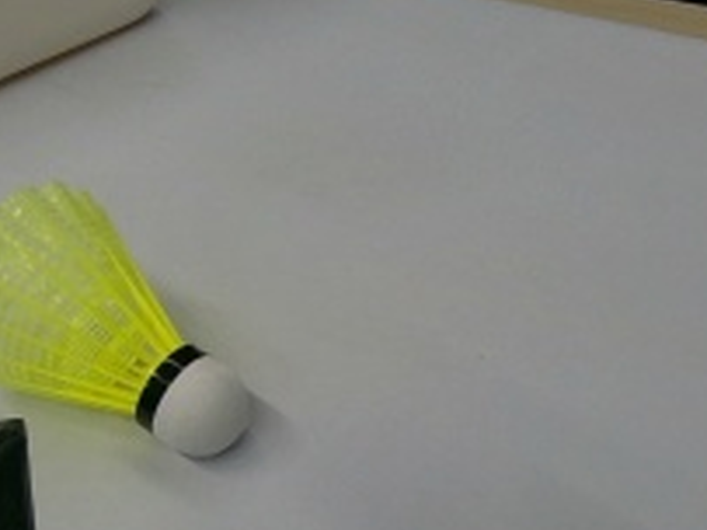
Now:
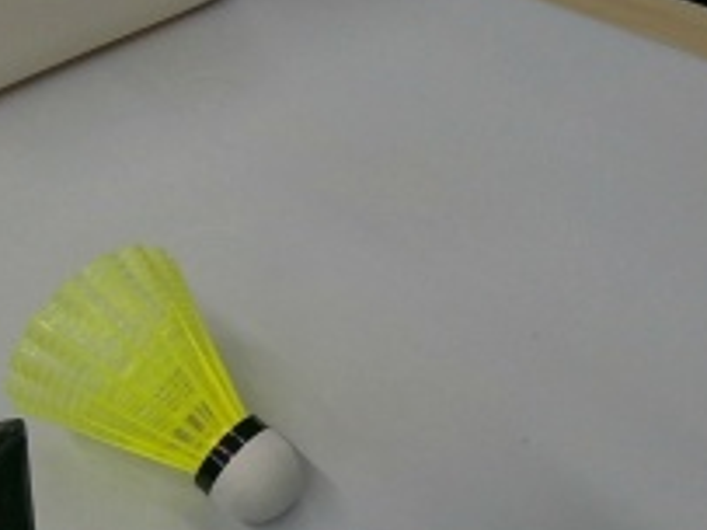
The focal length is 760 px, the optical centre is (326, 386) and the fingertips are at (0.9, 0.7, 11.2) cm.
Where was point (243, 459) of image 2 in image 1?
[181, 386]
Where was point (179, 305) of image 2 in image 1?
[107, 241]
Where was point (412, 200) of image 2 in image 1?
[350, 166]
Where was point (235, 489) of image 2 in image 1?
[176, 419]
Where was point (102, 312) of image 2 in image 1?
[24, 244]
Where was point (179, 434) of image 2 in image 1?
[116, 370]
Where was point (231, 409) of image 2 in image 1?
[168, 339]
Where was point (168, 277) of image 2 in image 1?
[94, 216]
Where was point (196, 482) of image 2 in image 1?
[138, 420]
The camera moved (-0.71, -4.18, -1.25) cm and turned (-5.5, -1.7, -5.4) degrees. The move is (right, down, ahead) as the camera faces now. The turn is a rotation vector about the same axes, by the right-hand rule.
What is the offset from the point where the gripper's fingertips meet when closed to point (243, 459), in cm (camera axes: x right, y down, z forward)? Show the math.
In image 1: (181, 386)
Lens distortion: small
With the camera's turn undone = (181, 386) rotated by (5.5, 1.7, 5.4) degrees = (208, 300)
Shift in y = 300 - 459 = -159 px
Pixels from centre = 300 - 386 = -86 px
Depth = (focal length * move down - pixels from centre * move ahead) / shift = (760 * (-4.18) - (-86) * (-1.25)) / (-159) = (-3176.8 - 107.5) / (-159) = -3284.3 / (-159) = 20.7 cm
Right of the camera = (x - centre x) * depth / focal length = (243 - 326) * 20.7 / 760 = -2.3 cm
Down from the camera = (y - centre y) * depth / focal length = (459 - 386) * 20.7 / 760 = 2.0 cm
Offset = (right, down, depth) - fingertips = (-2.3, 2.0, 20.7) - (0.9, 0.7, 11.2) = (-3.2, 1.3, 9.5) cm
Between the fingers? no
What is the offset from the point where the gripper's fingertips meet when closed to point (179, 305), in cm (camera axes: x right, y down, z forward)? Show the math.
In image 1: (107, 241)
Lens distortion: small
With the camera's turn undone = (107, 241) rotated by (5.5, 1.7, 5.4) degrees = (144, 146)
Shift in y = 146 - 305 = -159 px
Pixels from centre = 146 - 386 = -240 px
Depth = (focal length * move down - pixels from centre * move ahead) / shift = (760 * (-4.18) - (-240) * (-1.25)) / (-159) = (-3176.8 - 300) / (-159) = -3476.8 / (-159) = 21.9 cm
Right of the camera = (x - centre x) * depth / focal length = (179 - 326) * 21.9 / 760 = -4.2 cm
Down from the camera = (y - centre y) * depth / focal length = (305 - 386) * 21.9 / 760 = -2.3 cm
Offset = (right, down, depth) - fingertips = (-4.2, -2.3, 21.9) - (0.9, 0.7, 11.2) = (-5.1, -3.0, 10.7) cm
Between the fingers? no
